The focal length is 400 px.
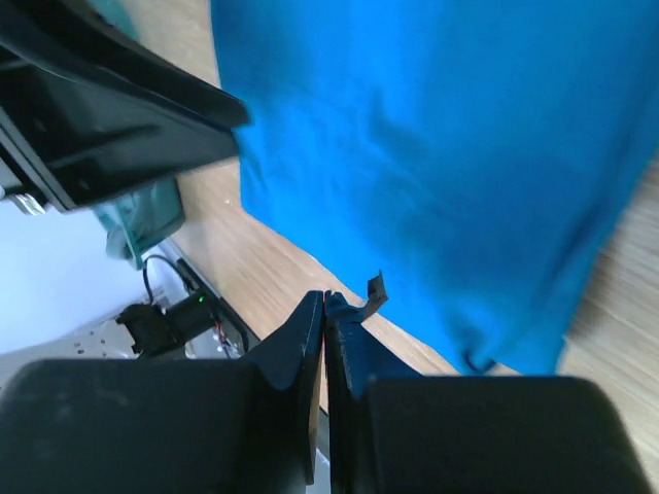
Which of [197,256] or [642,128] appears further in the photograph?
[197,256]

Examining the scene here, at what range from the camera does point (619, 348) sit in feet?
0.537

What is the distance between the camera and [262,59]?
222 mm

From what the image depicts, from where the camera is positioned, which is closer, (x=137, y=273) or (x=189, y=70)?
(x=189, y=70)

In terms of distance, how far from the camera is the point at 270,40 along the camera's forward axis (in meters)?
0.212

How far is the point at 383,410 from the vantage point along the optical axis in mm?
32

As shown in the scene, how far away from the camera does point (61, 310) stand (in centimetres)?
81.6

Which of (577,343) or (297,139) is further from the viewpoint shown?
(297,139)

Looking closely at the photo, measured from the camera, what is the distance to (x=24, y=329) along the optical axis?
77.8 centimetres

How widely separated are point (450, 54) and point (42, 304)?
35.34 inches

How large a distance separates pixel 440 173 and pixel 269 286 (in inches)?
11.96

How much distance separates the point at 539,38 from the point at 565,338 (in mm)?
127

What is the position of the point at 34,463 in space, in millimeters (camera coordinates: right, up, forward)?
(-22, -16, 29)

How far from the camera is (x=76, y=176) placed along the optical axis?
183 mm

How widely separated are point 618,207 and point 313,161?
0.143 meters

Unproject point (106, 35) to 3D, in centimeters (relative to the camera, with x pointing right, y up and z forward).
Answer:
(-10.3, 9.7, 18.4)

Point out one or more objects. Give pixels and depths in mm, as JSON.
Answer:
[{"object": "cloth", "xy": [443, 134], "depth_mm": 161}]

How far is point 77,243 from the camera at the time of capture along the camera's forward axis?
0.768 metres
